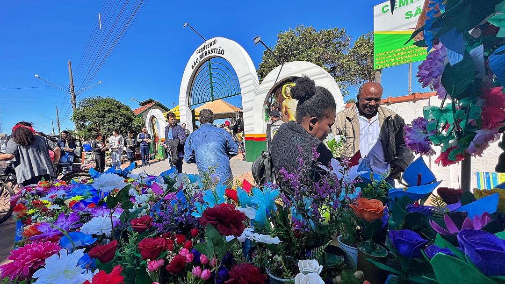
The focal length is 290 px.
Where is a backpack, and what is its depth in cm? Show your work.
Pixel: (263, 169)
Endpoints: (263, 151), (264, 182)
Size in pixels = √((264 - 263)² + (182 - 151)²) = 31 px
Real size ≈ 32.9 cm
Distance from the camera = focal length · real size / size in pixels = 290 · 32.9 / 31 = 307.8 cm
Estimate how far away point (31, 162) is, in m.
4.17
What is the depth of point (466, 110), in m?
1.70
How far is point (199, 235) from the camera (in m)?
1.88
